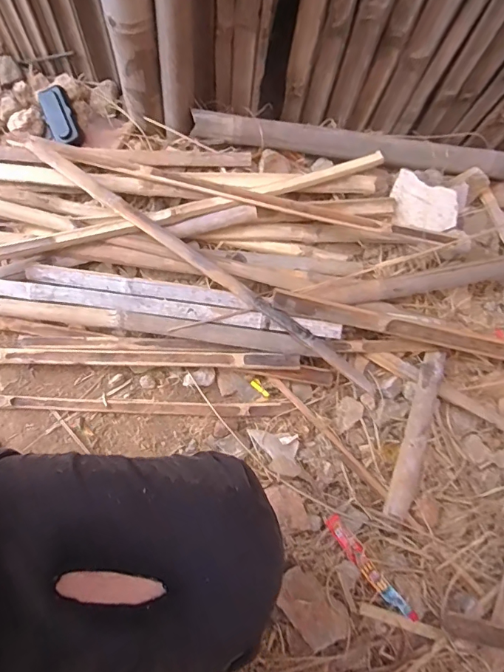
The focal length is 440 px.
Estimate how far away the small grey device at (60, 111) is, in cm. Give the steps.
Endpoints: (48, 86), (70, 145)
Real span ~ 11.0 cm
Span in the image = sqrt((70 - 48)**2 + (145 - 86)**2) = 63 px
Depth = focal length * real span / span in the image = 440 * 11.0 / 63 = 76.8 cm
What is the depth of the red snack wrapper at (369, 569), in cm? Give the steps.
Endpoints: (329, 515), (410, 620)
Real span ~ 20.0 cm
Span in the image = sqrt((410 - 329)**2 + (620 - 515)**2) = 133 px
Depth = focal length * real span / span in the image = 440 * 20.0 / 133 = 66.2 cm
